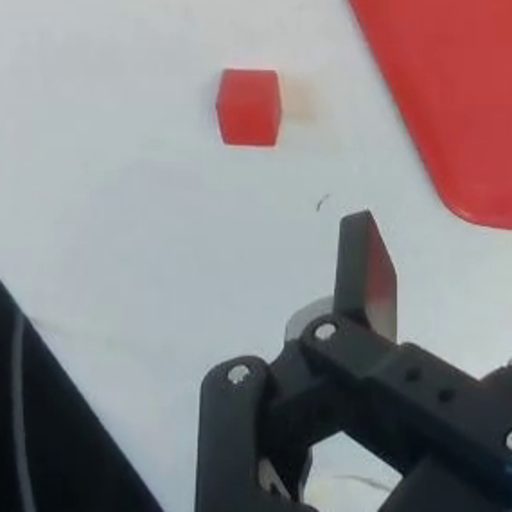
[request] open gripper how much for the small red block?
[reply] approximately 1.3 inches
